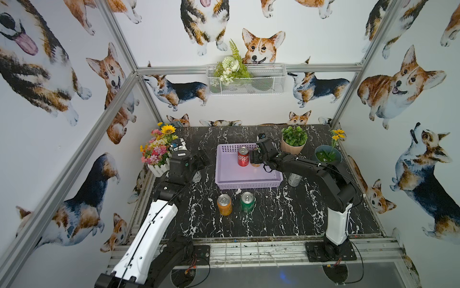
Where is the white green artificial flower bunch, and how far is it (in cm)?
(225, 75), 81.1 cm
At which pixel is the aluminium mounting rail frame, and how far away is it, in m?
(384, 251), 0.769 m
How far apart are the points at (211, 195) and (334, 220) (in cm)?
57.2
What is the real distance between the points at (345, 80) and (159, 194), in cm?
110.1
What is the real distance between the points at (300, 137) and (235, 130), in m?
0.440
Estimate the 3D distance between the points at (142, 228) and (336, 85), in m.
1.150
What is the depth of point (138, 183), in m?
0.969
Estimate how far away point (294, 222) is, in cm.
84.2
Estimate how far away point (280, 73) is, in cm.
95.0
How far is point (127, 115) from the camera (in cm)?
87.4
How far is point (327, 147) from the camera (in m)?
0.976
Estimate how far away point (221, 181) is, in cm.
97.6
